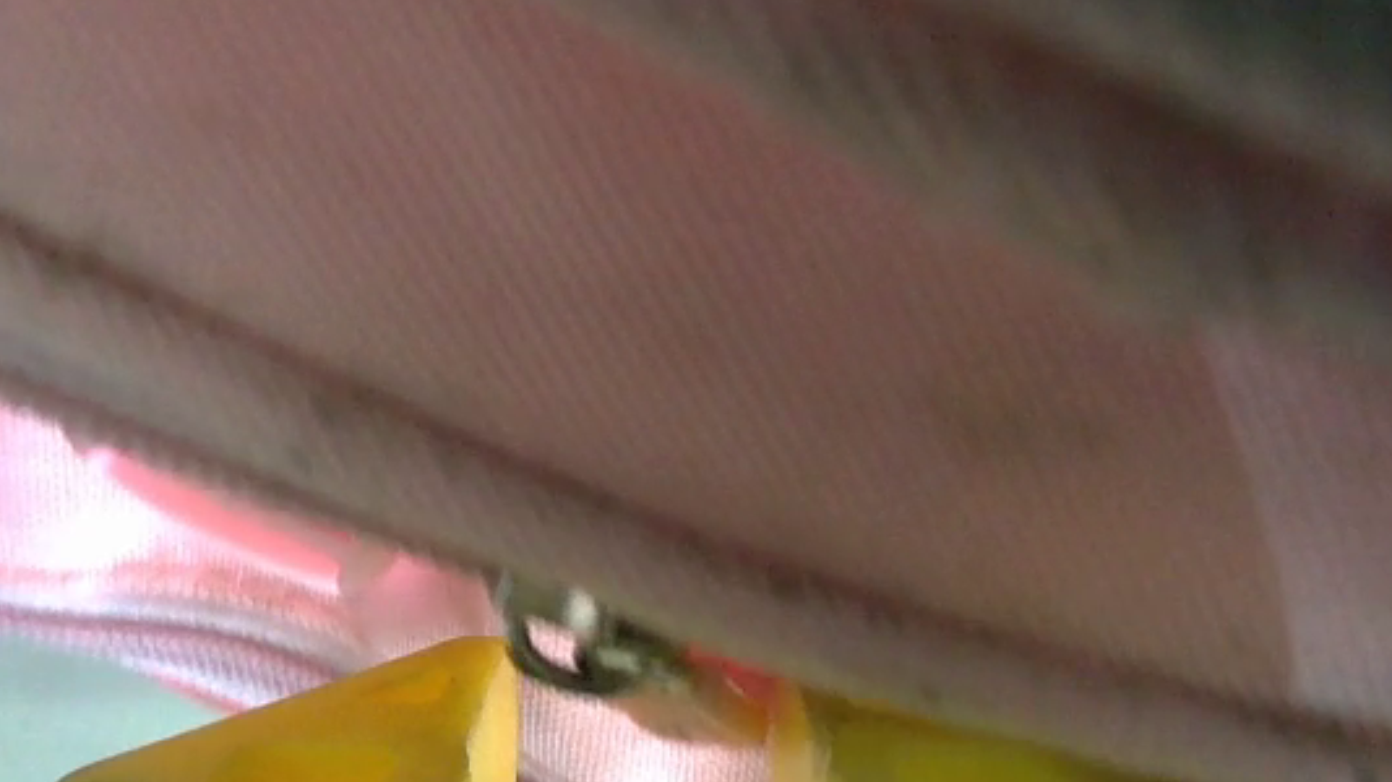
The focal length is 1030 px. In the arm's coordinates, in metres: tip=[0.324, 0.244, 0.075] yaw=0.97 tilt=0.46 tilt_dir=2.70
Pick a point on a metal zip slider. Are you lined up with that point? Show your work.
Metal zip slider: at (606, 655)
Going straight down, the gripper lands at: (648, 689)
Error right in the image ~ -0.002 m
Error up in the image ~ 0.007 m
Image right, in the arm's axes = (cos(yaw), sin(yaw)) = (cos(0.97), sin(0.97)) = (0.565, 0.825)
Image up, in the arm's axes = (-sin(yaw), cos(yaw)) = (-0.825, 0.565)
Move = error right * image right + error up * image up = -0.002 * (0.565, 0.825) + 0.007 * (-0.825, 0.565) = (-0.007, 0.002) m
New position = tip + move = (0.324, 0.244) + (-0.007, 0.002) = (0.317, 0.246) m
Distance to move = sqrt((-0.007)**2 + 0.002**2) = 0.007 m
Lined up (within 0.02 m)? 0.007 < 0.02, so yes
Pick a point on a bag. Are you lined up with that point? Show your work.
Bag: at (809, 181)
Going straight down, the gripper lands at: (648, 689)
Error right in the image ~ 0.012 m
Error up in the image ~ 0.044 m
Image right, in the arm's axes = (cos(yaw), sin(yaw)) = (cos(0.97), sin(0.97)) = (0.565, 0.825)
Image up, in the arm's axes = (-sin(yaw), cos(yaw)) = (-0.825, 0.565)
Move = error right * image right + error up * image up = 0.012 * (0.565, 0.825) + 0.044 * (-0.825, 0.565) = (-0.030, 0.035) m
New position = tip + move = (0.324, 0.244) + (-0.030, 0.035) = (0.294, 0.279) m
Distance to move = sqrt((-0.030)**2 + 0.035**2) = 0.046 m
Lined up (within 0.02 m)? 0.046 >= 0.02, so no
